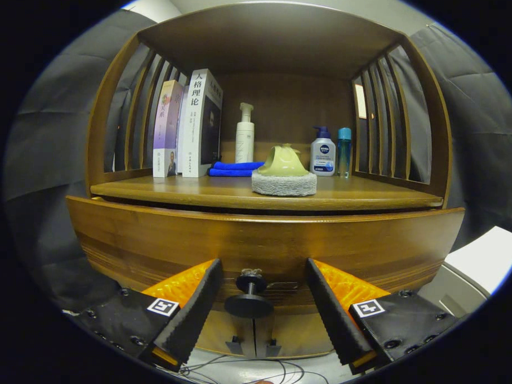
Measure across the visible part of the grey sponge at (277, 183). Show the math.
Physical span ~ 7.0 cm
Edges: (251, 182), (316, 185)
Apparent span = sqrt((316 - 251)**2 + (185 - 182)**2) = 65 px
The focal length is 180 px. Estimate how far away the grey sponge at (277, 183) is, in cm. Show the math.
Distance = focal length * physical span / apparent span = 180 * 7.0 / 65 = 19.4 cm
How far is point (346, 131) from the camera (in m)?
0.41
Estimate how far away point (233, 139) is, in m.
0.50
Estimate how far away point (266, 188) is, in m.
0.19
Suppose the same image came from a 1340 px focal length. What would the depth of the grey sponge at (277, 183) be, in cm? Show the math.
Distance = focal length * physical span / apparent span = 1340 * 7.0 / 65 = 144.3 cm
